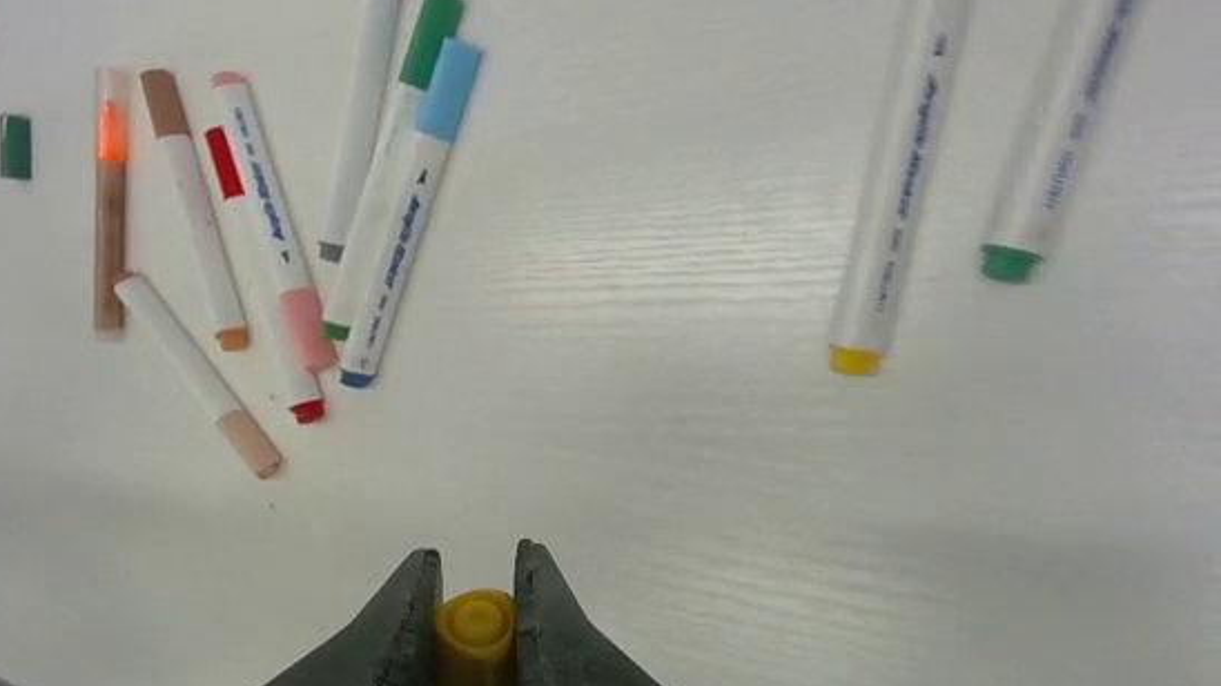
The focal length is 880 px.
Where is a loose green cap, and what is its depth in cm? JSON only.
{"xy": [14, 145], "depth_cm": 42.8}
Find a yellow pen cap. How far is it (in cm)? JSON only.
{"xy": [477, 680], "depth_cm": 12.4}
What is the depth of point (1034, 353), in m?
0.203
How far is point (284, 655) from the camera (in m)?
0.370
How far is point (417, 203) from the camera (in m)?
0.294
